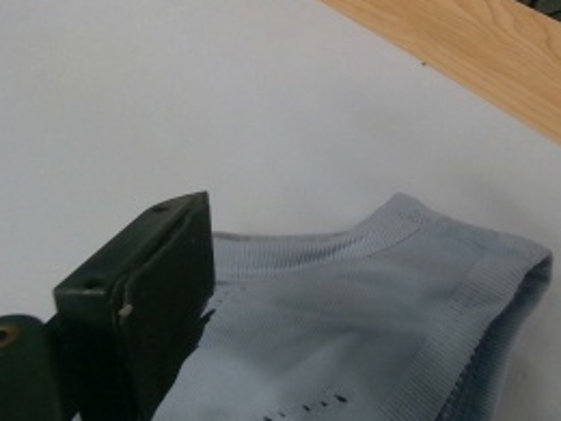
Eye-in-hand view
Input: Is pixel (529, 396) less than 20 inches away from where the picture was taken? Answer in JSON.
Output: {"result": true}
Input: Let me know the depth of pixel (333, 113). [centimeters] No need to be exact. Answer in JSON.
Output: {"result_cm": 24}
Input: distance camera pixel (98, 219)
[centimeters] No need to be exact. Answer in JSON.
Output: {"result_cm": 24}
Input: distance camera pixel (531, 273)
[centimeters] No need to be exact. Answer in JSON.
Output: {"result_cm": 17}
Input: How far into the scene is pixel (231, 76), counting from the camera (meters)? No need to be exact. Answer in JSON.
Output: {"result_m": 0.27}
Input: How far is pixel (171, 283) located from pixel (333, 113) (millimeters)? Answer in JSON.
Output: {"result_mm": 180}
